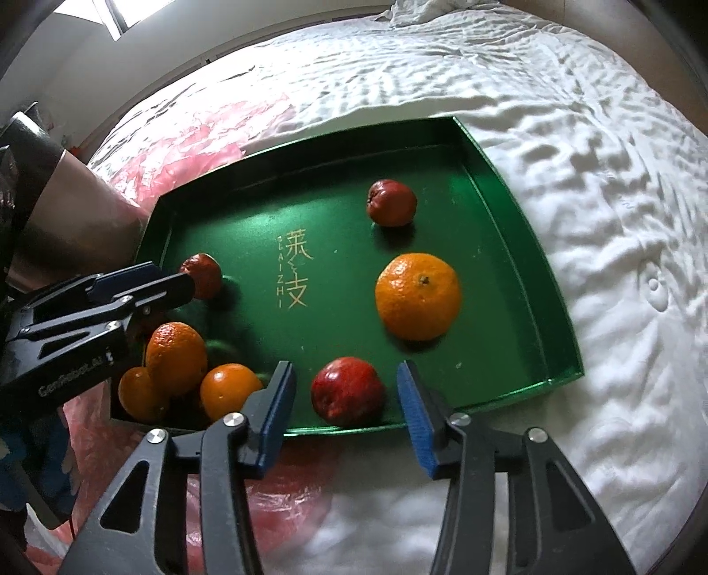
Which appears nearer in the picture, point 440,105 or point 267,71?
point 440,105

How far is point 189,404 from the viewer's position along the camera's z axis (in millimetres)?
147

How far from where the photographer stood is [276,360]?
153mm

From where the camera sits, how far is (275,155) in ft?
0.68

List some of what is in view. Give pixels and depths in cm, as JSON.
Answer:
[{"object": "red apple", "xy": [348, 392], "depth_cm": 11.2}]

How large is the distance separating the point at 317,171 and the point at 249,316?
0.450ft

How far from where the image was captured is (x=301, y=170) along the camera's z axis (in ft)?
0.73

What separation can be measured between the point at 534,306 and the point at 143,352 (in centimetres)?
28.3

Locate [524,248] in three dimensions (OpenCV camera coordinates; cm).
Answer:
(10.7, -2.9, 13.7)

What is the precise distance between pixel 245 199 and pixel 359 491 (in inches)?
9.27

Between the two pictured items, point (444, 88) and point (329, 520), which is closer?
point (329, 520)

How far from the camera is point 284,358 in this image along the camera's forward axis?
15.3cm

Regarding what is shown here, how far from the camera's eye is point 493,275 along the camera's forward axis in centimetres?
15.2

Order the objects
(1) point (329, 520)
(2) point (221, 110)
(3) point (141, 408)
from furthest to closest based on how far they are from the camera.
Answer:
(2) point (221, 110)
(3) point (141, 408)
(1) point (329, 520)

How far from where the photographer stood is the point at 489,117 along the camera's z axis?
0.682ft

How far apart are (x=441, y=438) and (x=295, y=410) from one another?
3.62 inches

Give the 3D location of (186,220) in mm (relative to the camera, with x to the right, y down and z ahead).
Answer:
(-160, -76, 232)

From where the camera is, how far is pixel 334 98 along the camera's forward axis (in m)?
0.28
